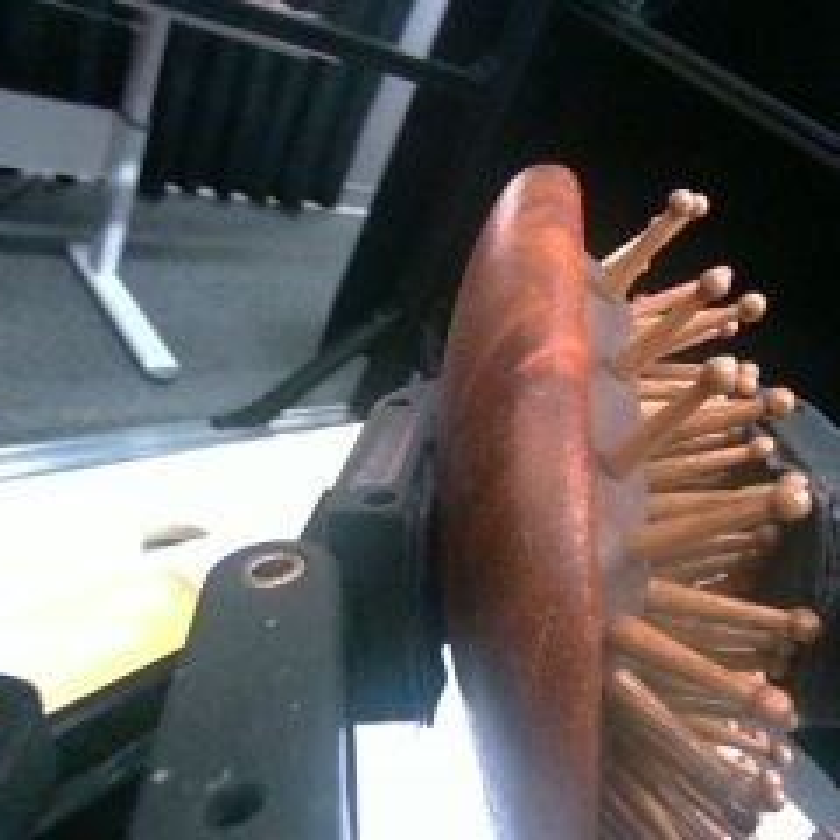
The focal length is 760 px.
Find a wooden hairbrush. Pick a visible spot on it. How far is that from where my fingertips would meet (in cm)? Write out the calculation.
Where the fingertips would meet: pixel (583, 471), depth ≈ 11.4 cm
Wooden hairbrush: pixel (593, 586), depth ≈ 6.9 cm
Ahead = object depth - fingertip depth = 6.9 - 11.4 = -4.5 cm
Right of the fingertips ≈ -0.3 cm
Down from the fingertips ≈ 0.8 cm
Total distance = √(ahead² + right² + down²) = √((-4.5)² + (-0.3)² + 0.8²) = 4.6 cm
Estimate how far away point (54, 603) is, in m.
0.41
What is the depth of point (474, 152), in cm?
137.7
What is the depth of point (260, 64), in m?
2.03
